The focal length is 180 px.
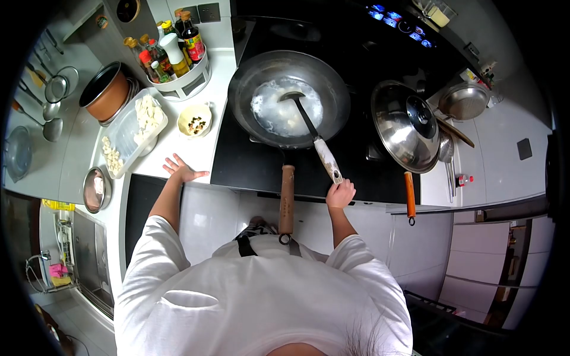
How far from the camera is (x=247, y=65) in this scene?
495 mm

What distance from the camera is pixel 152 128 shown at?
0.477m

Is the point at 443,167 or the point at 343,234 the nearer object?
the point at 343,234

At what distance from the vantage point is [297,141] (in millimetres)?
480

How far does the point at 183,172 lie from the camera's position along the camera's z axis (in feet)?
1.653

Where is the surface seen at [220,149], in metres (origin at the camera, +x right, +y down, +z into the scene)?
(-0.212, -0.094, 0.608)

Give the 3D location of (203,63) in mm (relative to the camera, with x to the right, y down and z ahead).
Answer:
(-289, -416, 532)

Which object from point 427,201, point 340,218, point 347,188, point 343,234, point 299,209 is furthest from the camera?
point 299,209

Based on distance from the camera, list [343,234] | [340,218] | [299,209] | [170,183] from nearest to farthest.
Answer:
[170,183] → [343,234] → [340,218] → [299,209]

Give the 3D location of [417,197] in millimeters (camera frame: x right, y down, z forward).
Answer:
(631, 100, 673)

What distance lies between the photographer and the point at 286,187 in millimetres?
403

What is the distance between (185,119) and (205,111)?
81mm

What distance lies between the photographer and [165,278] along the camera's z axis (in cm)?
19.0

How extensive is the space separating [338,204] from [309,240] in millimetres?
871

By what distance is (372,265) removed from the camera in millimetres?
300

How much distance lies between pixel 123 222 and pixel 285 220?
26.99 inches

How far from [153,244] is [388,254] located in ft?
5.763

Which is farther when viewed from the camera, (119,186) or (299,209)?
(299,209)

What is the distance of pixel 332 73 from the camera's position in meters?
0.514

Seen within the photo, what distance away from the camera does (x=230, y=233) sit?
1269 mm

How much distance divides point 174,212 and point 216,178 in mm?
230

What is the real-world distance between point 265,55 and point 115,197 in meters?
0.794

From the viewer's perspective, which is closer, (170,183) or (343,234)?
(170,183)
